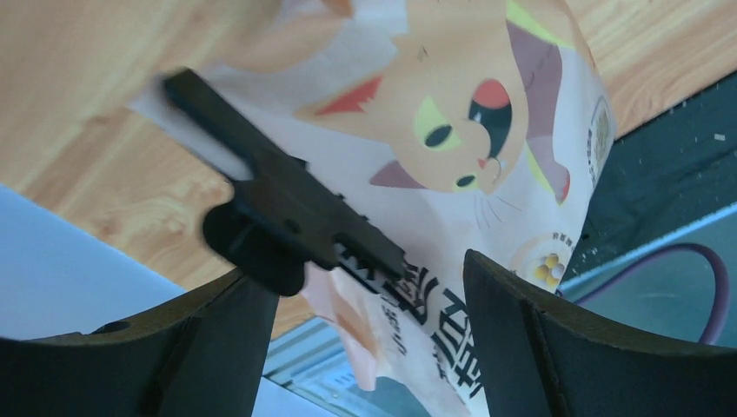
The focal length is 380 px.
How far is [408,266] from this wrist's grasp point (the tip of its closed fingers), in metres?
0.022

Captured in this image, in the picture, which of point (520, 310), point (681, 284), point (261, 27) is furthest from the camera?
point (681, 284)

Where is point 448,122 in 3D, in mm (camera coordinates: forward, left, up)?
(157, -30, 38)

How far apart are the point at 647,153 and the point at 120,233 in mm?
443

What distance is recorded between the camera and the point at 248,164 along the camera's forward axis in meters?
0.117

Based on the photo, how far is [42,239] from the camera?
0.339 m

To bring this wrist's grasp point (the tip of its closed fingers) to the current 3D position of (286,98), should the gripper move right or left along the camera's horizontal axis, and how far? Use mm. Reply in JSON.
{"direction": "left", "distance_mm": 29}

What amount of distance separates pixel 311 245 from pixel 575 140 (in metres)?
0.133

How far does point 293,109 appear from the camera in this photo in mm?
132

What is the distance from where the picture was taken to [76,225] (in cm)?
32.6

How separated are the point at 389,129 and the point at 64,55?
9.34 inches

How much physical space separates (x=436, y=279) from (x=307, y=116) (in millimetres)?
88

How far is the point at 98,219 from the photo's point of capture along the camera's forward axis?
323 millimetres

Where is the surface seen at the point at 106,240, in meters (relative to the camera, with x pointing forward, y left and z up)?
(0.337, 0.244, -0.025)

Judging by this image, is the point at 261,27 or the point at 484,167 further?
the point at 261,27

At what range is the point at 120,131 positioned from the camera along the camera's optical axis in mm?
273

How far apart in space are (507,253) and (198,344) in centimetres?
13.9

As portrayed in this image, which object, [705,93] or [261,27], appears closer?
[261,27]

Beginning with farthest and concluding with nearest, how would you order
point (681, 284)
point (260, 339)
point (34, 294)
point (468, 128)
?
point (681, 284) → point (34, 294) → point (468, 128) → point (260, 339)

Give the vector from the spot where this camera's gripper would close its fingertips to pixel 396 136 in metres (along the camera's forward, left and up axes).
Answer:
(0.000, -0.010, 0.047)

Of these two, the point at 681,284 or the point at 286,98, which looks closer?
the point at 286,98

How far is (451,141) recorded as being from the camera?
0.160 metres

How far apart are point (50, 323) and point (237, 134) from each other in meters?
0.349

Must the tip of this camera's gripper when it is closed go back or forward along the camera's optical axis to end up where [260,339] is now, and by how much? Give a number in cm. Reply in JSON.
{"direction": "back", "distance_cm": 3.1}

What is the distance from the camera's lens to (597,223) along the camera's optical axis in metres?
0.322

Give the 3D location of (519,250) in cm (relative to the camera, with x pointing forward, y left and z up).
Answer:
(17.5, -6.7, -1.8)

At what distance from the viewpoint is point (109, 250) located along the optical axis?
0.346 metres
